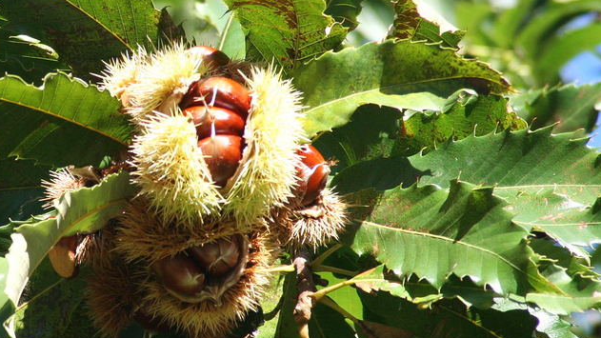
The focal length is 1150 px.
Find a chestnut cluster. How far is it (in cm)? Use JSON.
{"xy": [204, 193], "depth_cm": 45.5}
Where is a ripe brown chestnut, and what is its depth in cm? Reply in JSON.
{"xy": [218, 95], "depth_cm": 47.4}
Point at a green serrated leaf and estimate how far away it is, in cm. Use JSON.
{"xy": [14, 110], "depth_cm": 47.6}
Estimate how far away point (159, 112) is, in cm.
47.2
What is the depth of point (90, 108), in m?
0.483
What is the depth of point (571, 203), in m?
0.506
